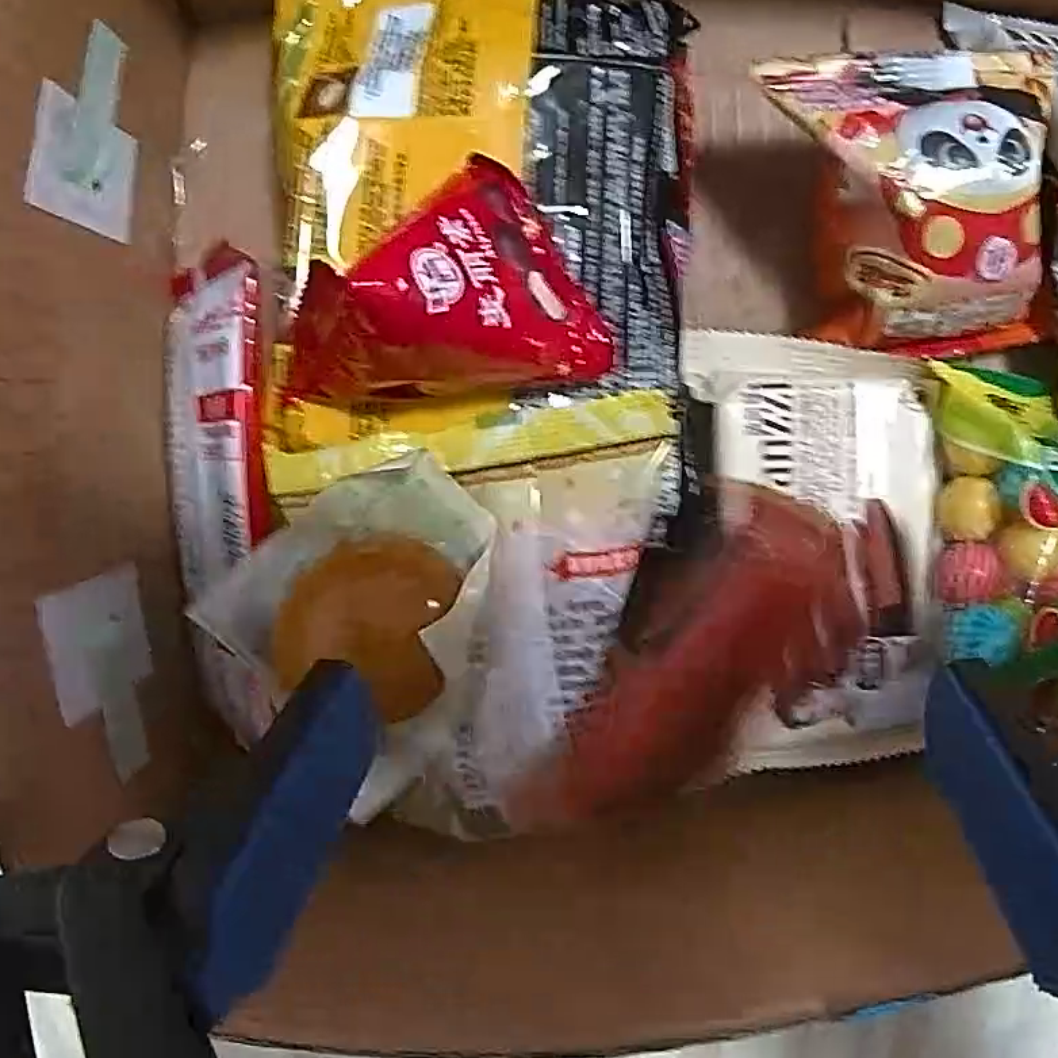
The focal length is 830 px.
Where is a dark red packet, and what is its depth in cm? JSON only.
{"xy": [720, 656], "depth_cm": 18.9}
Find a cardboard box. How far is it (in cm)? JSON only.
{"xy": [7, 279], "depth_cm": 13.3}
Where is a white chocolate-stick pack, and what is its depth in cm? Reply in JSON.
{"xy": [813, 471], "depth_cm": 20.4}
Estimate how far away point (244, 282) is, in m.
0.173
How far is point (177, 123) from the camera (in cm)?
20.5
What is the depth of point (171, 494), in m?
0.202
